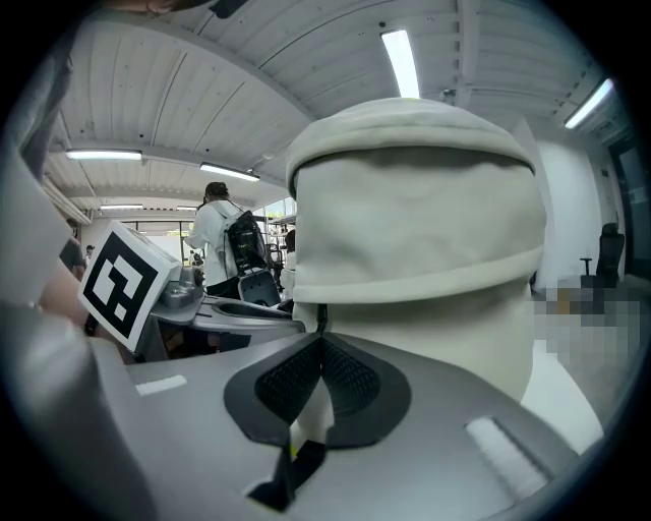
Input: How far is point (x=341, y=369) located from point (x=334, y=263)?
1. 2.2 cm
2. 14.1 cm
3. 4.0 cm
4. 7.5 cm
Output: 4
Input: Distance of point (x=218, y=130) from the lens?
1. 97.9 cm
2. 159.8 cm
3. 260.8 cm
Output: 2
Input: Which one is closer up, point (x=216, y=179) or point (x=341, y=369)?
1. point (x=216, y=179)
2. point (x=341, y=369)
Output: 2
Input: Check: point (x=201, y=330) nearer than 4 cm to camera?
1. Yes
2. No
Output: 2
